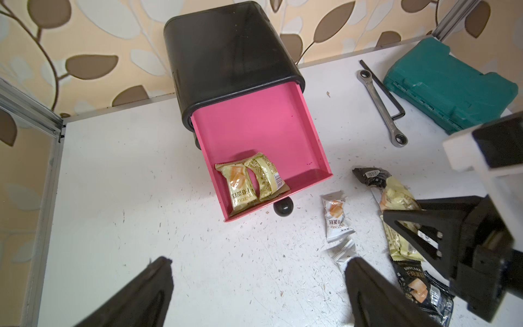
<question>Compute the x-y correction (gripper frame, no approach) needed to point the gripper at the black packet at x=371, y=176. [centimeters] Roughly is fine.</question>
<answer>22 cm to the right; 10 cm down</answer>
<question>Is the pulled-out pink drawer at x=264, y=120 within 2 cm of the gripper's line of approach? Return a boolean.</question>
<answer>True</answer>
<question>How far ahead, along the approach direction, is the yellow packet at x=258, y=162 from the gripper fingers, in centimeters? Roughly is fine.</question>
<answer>Roughly 17 cm</answer>
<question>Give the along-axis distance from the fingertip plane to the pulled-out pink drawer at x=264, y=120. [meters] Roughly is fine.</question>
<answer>Roughly 0.24 m</answer>
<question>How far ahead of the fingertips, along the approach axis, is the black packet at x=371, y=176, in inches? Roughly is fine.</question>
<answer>Roughly 10 in</answer>
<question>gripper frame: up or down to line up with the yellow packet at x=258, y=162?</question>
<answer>Down</answer>
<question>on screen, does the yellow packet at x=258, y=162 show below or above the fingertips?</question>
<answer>Above</answer>
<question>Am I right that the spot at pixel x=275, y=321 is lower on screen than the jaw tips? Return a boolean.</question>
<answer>True</answer>
